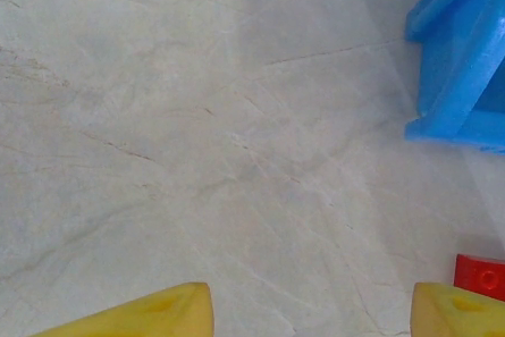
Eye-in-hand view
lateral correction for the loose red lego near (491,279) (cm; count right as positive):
+9
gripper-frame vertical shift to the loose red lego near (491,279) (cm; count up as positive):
-9
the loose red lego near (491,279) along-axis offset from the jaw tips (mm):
105
